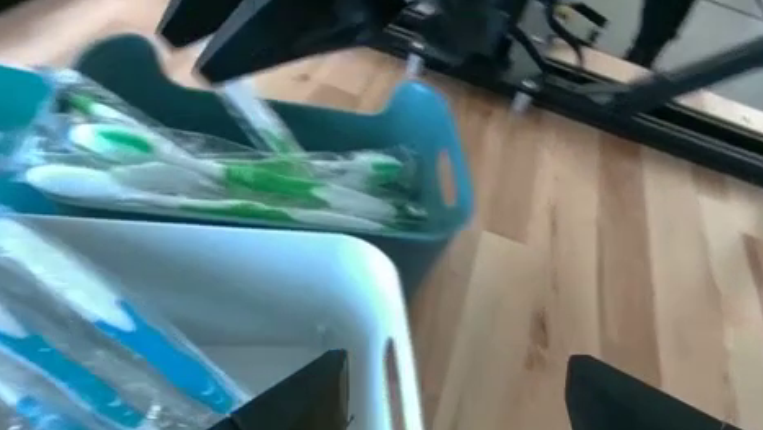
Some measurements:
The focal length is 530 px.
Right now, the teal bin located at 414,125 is 26.9cm from the gripper tips.
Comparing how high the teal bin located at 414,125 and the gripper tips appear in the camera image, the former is higher.
